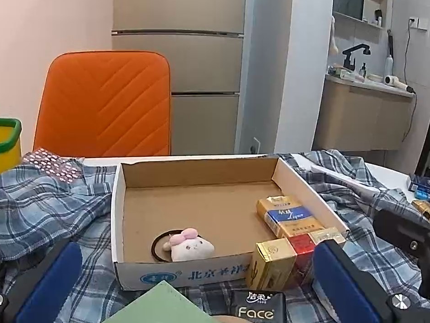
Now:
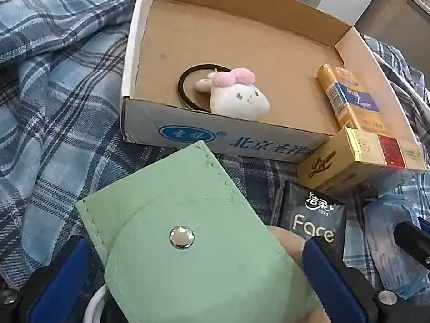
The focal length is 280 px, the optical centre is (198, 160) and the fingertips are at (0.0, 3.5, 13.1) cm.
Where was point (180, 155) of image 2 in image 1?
[152, 290]
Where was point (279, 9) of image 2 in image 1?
[217, 170]
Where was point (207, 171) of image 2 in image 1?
[168, 295]
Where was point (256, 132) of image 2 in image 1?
[200, 266]
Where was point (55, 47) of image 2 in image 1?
[66, 237]
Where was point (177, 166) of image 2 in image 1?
[151, 296]
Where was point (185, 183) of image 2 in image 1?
[157, 303]
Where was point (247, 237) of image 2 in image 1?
out of view
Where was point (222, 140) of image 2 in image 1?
[181, 277]
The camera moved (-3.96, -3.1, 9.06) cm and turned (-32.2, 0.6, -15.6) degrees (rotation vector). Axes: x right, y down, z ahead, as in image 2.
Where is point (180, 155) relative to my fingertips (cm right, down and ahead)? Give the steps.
Same point in image 1: (152, 290)
Lens distortion: too large to triangulate
Estimated depth ≈ 13.6 cm
Right of the camera = (x - centre x) · depth / focal length = (180 - 198) · 13.6 / 280 = -0.9 cm
Down from the camera = (y - centre y) · depth / focal length = (155 - 160) · 13.6 / 280 = -0.2 cm
From the fingertips = (right, down, depth) - fingertips = (-0.9, -0.2, 13.6) - (0.0, 3.5, 13.1) = (-0.9, -3.7, 0.5) cm
Between the fingers? no
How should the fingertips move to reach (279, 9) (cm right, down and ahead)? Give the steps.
Same point in image 1: (217, 170)
Lens distortion: too large to triangulate
Estimated depth ≈ 26.3 cm
Right of the camera ≈ 8.9 cm
Down from the camera ≈ -16.4 cm
From the fingertips = (right, down, depth) - fingertips = (8.9, -16.4, 26.3) - (0.0, 3.5, 13.1) = (8.9, -19.9, 13.2) cm
Between the fingers? no
